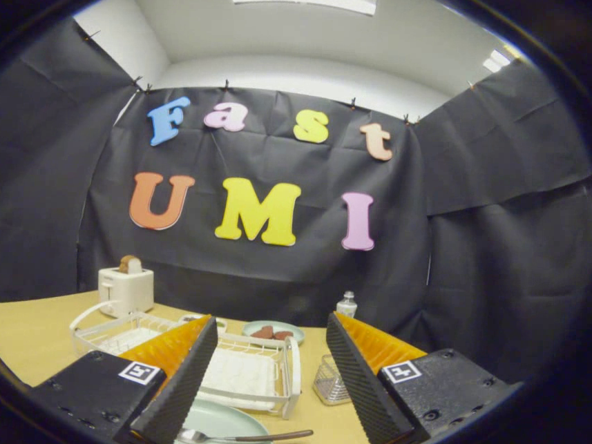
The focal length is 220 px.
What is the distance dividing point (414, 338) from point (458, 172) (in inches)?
38.75

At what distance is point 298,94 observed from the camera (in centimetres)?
116.6

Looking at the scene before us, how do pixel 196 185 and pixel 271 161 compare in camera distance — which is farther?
pixel 271 161

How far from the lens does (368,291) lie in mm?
958

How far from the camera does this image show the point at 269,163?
1034 mm

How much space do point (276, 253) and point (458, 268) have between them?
2.791 ft

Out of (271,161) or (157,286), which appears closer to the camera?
(157,286)

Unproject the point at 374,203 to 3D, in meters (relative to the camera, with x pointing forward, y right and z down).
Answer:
(1.063, 0.391, -0.108)

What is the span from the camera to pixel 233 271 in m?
0.887

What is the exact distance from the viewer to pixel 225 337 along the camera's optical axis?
441 mm

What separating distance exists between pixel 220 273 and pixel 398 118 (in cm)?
151.4

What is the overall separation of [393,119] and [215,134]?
111.3cm

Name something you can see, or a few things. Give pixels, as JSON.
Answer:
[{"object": "tan bench", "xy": [31, 335]}]

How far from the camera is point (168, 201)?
0.889m

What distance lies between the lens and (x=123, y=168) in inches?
32.36

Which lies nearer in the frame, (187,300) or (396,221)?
(187,300)

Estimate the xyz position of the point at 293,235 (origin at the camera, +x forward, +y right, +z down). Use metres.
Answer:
(0.976, -0.008, 0.069)

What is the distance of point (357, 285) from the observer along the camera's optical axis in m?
0.963
